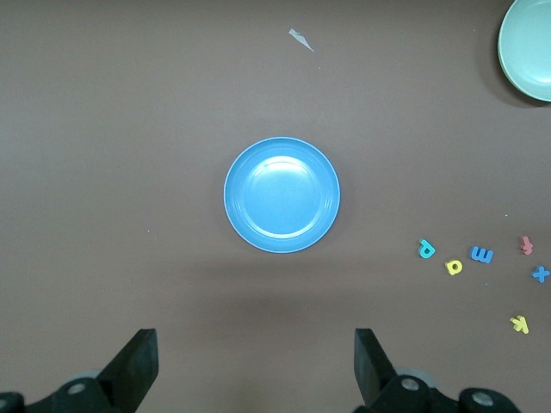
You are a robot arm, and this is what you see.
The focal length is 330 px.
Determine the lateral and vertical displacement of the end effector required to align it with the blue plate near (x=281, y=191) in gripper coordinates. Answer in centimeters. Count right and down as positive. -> +1.6, -5.8
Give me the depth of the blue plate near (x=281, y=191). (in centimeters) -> 58.3
